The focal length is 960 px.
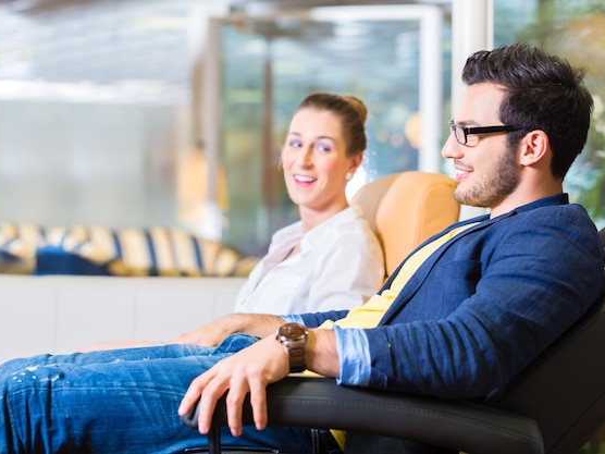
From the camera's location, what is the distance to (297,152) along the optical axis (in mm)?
2369

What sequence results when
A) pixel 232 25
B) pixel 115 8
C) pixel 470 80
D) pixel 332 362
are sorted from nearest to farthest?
pixel 332 362
pixel 470 80
pixel 232 25
pixel 115 8

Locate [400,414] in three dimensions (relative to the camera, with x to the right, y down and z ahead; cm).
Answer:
(12, 24, 121)

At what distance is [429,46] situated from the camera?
6255 millimetres

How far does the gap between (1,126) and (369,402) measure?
7.46 metres

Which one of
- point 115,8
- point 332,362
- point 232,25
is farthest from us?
point 115,8

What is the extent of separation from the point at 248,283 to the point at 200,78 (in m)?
5.59

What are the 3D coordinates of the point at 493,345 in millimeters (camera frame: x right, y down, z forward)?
(246, 153, 1248)

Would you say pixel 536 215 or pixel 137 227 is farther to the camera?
pixel 137 227

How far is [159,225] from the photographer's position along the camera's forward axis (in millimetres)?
7887

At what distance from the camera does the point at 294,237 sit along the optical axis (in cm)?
241

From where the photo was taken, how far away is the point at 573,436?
4.52 ft

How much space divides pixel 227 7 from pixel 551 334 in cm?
703

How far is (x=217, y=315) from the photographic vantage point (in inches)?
97.9

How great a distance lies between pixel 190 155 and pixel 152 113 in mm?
667

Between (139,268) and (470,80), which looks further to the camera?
(139,268)

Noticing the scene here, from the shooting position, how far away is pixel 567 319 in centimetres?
133

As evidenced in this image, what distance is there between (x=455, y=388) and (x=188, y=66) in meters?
7.02

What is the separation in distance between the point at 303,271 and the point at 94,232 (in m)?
5.96

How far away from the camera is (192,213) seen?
757 cm

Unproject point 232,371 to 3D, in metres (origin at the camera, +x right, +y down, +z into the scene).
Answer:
(-0.09, 0.18, 1.23)

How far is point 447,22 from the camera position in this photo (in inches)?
293

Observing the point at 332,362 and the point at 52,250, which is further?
the point at 52,250
